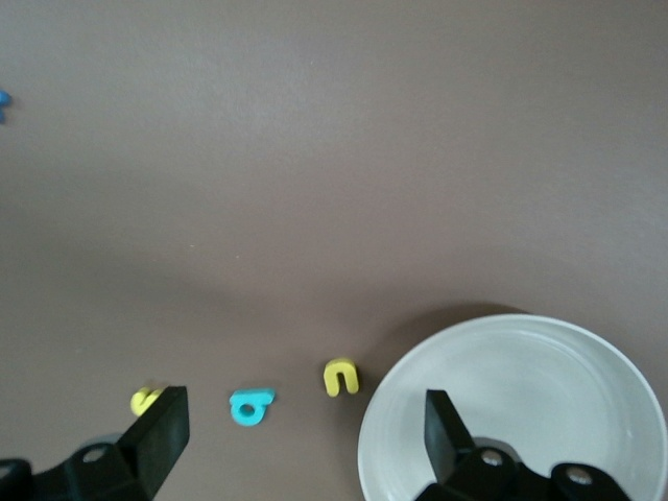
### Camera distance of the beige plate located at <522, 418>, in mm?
Approx. 282 mm.

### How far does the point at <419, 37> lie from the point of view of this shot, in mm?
Approx. 257 mm.

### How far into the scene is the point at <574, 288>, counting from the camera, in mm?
Approx. 272 mm.

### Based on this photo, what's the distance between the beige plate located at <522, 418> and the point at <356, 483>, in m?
Approx. 0.132 m.

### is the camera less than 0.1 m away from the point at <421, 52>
No.

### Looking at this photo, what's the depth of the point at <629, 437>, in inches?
Approx. 10.7 in.

